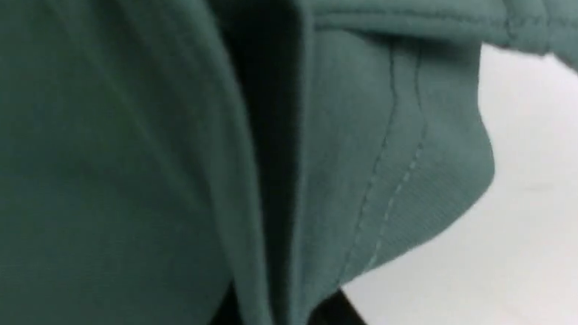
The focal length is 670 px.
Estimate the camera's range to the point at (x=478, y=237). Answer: I'd estimate 20.2cm.
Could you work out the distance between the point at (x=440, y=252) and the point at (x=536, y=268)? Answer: Just about 2.9cm.
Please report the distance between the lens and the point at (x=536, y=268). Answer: Around 20.4cm.
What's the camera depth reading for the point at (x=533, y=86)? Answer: Around 18.9cm.
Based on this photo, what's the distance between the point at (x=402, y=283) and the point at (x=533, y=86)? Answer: It's about 6.9cm.
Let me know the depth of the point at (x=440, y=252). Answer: About 20.4cm.
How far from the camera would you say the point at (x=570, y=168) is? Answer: 19.6cm from the camera.
